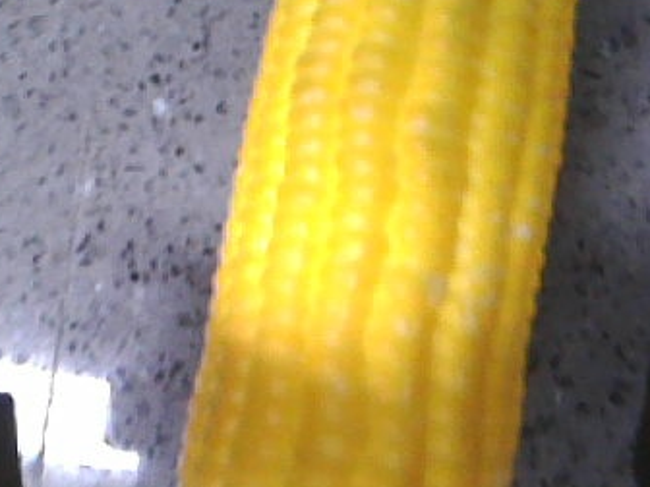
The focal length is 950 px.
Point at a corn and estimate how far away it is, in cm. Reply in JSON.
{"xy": [409, 213], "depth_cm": 13.0}
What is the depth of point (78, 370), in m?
0.179
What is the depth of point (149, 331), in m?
0.179
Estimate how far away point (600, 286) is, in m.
0.175
